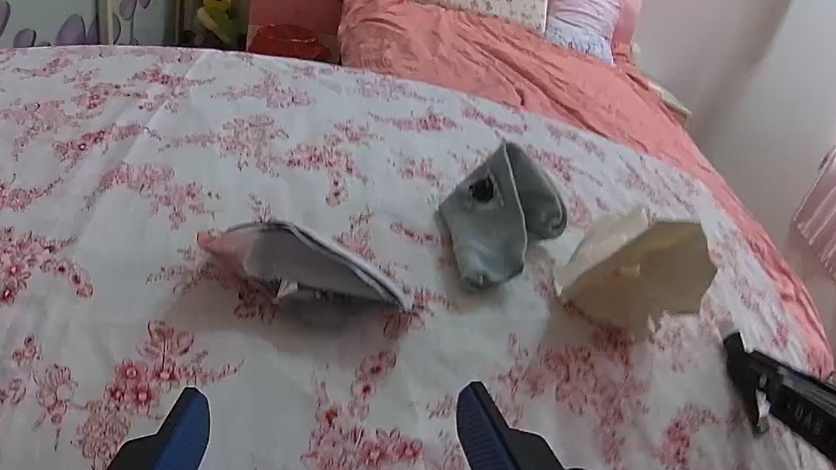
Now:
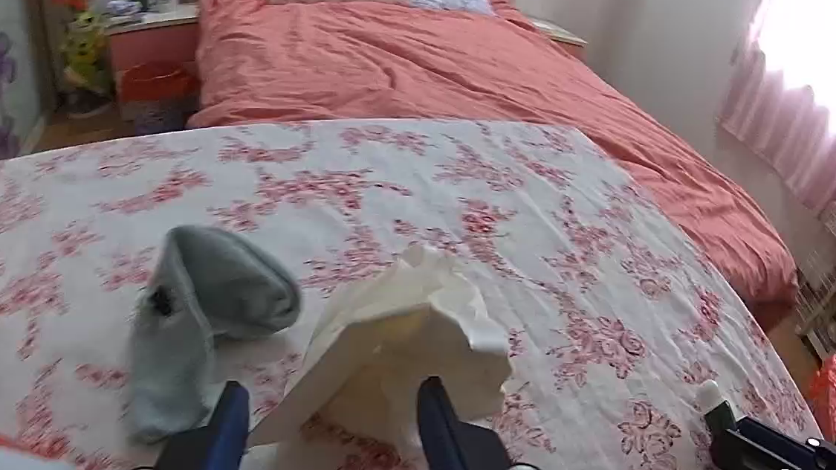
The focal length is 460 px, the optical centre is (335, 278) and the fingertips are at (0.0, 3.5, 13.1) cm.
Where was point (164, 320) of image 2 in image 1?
[481, 205]
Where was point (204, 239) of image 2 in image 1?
[525, 156]
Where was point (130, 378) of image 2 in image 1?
[441, 241]
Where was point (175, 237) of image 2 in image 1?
[506, 148]
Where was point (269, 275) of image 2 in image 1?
[555, 197]
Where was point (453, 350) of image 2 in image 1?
[694, 264]
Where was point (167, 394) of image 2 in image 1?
[491, 254]
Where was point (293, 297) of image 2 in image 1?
[563, 219]
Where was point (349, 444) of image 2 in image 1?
[593, 325]
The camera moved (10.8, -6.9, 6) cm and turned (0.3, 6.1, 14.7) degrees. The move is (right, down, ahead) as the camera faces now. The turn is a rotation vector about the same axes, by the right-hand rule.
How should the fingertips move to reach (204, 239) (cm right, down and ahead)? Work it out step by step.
Match in image 1: (525, 156)
Lens distortion: too large to triangulate
Estimated depth ≈ 17.5 cm
Right of the camera = (x − centre x) × depth / focal length = (204 − 335) × 17.5 / 460 = -5.0 cm
Down from the camera = (y − centre y) × depth / focal length = (239 − 278) × 17.5 / 460 = -1.5 cm
Offset = (right, down, depth) − fingertips = (-5.0, -1.5, 17.5) − (0.0, 3.5, 13.1) = (-5.0, -5.0, 4.4) cm
Is that point where the fingertips would close? no
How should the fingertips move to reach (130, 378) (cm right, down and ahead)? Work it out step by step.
Match in image 1: (441, 241)
Lens distortion: too large to triangulate
Estimated depth ≈ 16.4 cm
Right of the camera ≈ -8.0 cm
Down from the camera ≈ 3.9 cm
Offset = (right, down, depth) − fingertips = (-8.0, 3.9, 16.4) − (0.0, 3.5, 13.1) = (-8.0, 0.4, 3.3) cm
Is that point where the fingertips would close? no
